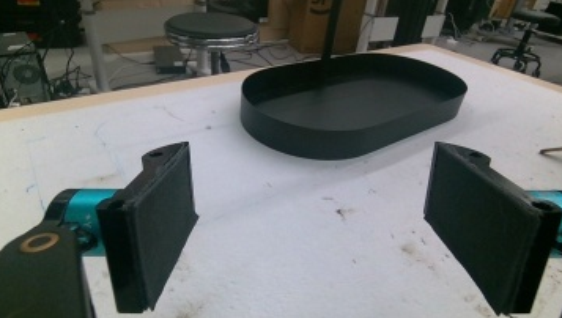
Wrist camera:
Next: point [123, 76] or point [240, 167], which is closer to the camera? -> point [240, 167]
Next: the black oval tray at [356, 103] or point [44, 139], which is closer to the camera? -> point [44, 139]
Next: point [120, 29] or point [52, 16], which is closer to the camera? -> point [120, 29]
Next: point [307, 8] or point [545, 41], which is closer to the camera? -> point [307, 8]
